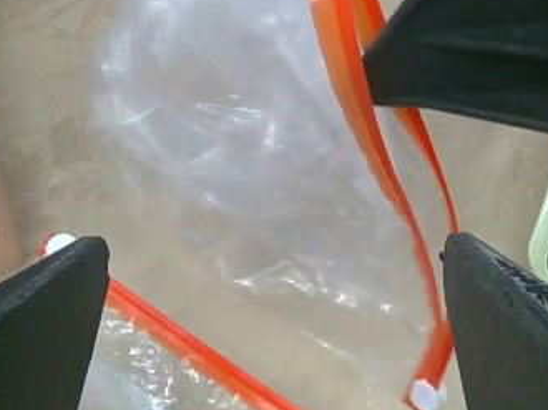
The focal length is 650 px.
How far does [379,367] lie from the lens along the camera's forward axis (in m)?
0.39

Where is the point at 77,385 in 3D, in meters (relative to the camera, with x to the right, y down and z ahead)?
(-0.039, 0.035, 0.133)

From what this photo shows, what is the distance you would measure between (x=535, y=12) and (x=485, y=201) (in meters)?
0.27

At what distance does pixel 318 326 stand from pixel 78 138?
21.6cm

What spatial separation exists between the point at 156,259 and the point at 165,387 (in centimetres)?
10.4

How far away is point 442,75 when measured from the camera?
19.4 cm

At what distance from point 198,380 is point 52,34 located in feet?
1.03

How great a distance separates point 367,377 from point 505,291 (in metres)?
0.29

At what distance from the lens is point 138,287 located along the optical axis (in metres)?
0.42

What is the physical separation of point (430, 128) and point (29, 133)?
0.948 ft

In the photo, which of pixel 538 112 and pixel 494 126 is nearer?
pixel 538 112

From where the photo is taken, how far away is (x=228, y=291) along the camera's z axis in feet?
1.35

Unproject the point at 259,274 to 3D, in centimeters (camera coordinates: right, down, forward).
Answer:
(-0.8, 4.3, 41.4)

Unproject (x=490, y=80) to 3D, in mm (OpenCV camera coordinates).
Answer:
(64, -37, 186)

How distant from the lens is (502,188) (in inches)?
16.83

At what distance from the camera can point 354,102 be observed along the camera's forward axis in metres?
0.20

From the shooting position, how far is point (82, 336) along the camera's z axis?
0.14m

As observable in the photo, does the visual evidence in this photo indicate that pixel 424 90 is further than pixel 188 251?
No

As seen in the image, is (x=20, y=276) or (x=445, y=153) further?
(x=445, y=153)

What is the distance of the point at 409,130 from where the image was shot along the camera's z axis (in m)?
0.23

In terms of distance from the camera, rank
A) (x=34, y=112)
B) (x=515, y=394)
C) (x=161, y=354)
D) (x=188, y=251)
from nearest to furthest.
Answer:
(x=515, y=394) < (x=161, y=354) < (x=188, y=251) < (x=34, y=112)

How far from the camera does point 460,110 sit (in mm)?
193

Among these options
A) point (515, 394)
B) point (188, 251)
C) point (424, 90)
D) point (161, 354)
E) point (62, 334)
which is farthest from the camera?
point (188, 251)
